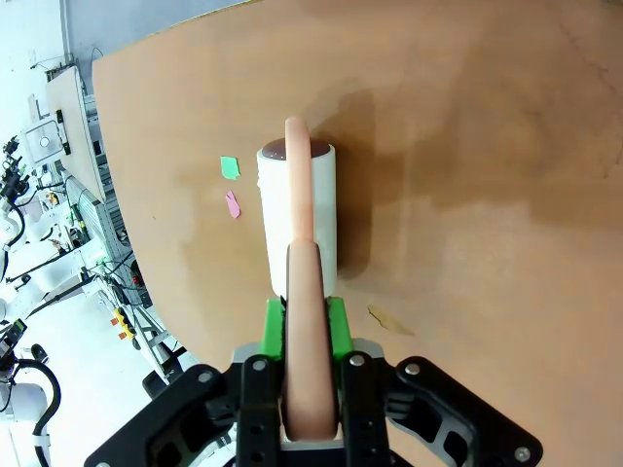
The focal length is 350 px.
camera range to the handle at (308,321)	12.9 cm
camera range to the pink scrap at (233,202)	32.0 cm
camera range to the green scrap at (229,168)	30.2 cm
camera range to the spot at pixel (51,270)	129.1 cm
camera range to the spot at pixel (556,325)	15.9 cm
